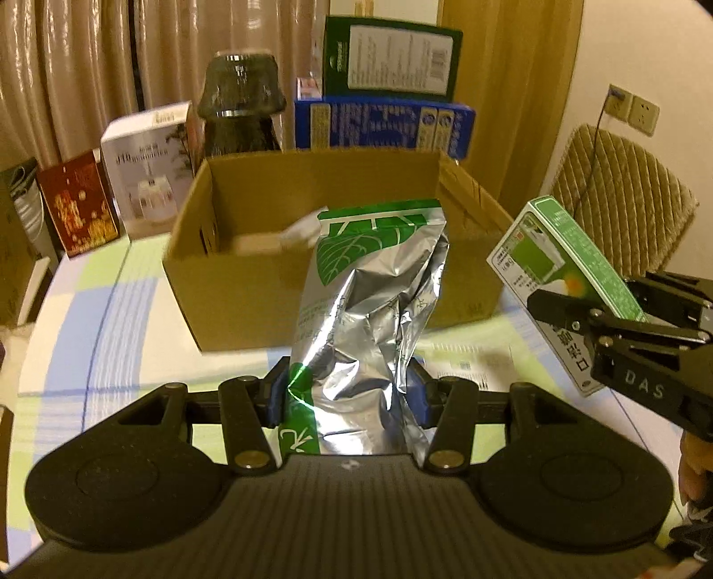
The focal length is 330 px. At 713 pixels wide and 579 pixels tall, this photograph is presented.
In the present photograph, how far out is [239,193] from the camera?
42.4 centimetres

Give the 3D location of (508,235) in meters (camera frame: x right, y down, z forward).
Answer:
(0.097, -0.029, 0.186)

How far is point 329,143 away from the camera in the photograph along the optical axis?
46.0 cm

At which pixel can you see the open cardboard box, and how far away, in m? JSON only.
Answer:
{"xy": [249, 289], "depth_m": 0.272}

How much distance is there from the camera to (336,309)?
0.132 meters

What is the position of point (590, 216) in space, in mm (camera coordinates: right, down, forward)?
(652, -181, 715)

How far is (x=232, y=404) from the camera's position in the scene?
8.3 cm

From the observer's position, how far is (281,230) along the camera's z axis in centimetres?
48.1

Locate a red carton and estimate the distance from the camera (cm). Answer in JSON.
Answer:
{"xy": [80, 209], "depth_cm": 37.4}

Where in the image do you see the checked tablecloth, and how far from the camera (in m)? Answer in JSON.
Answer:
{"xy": [102, 320], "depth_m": 0.338}

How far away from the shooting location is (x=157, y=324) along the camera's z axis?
34.6cm

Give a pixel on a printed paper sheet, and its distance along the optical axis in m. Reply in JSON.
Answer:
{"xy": [472, 365], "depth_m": 0.306}

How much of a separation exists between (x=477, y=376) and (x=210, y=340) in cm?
26.5

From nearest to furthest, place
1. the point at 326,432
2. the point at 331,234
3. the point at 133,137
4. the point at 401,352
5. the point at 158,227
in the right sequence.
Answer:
1. the point at 326,432
2. the point at 401,352
3. the point at 331,234
4. the point at 133,137
5. the point at 158,227

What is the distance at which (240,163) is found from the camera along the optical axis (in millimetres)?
395

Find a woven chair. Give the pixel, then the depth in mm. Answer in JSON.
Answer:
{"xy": [624, 200], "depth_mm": 609}

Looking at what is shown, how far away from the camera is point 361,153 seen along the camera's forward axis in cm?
42.0

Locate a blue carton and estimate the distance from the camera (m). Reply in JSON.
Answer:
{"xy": [383, 128], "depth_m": 0.455}

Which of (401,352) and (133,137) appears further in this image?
(133,137)

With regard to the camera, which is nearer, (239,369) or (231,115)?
(239,369)

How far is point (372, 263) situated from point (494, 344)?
0.278 metres

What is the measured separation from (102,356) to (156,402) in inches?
12.70

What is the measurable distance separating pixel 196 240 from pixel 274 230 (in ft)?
0.551
